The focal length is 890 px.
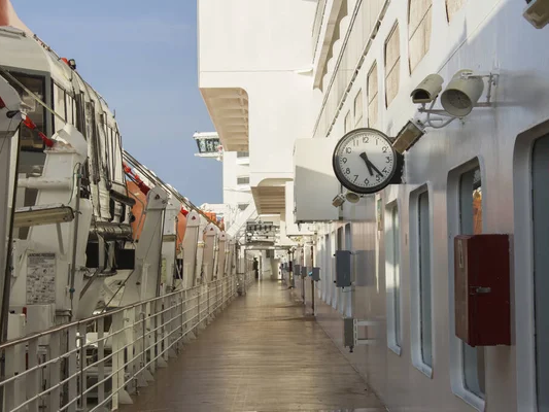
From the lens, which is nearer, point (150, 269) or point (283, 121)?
point (150, 269)

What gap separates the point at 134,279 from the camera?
1317 centimetres

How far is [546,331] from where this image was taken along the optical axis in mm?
4289

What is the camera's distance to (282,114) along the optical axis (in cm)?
2711

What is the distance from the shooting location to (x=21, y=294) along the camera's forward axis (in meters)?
8.15

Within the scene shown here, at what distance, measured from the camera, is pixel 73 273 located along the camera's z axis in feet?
27.5

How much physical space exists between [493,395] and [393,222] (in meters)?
4.53

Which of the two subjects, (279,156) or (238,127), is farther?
(238,127)

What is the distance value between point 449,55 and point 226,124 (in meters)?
28.8

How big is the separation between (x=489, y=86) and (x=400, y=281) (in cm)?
378

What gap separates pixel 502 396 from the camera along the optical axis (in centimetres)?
470

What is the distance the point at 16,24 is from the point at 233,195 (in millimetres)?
41483

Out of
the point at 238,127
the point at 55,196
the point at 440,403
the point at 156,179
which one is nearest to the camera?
the point at 440,403

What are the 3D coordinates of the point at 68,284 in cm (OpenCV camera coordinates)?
(-191, 73, 830)

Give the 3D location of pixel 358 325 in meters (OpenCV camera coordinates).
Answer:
(1.07, 1.52, 11.28)

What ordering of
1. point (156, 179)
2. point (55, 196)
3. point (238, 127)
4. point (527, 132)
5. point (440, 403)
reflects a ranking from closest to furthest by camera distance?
point (527, 132)
point (440, 403)
point (55, 196)
point (156, 179)
point (238, 127)

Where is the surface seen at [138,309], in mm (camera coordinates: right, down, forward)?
(-1880, 1432, 12383)

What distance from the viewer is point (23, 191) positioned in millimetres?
8773

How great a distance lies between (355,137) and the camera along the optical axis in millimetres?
8234

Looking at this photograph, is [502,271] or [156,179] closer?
[502,271]

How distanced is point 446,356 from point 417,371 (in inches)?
51.4

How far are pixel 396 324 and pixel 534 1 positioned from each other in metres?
6.39

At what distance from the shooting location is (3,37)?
10.7 meters
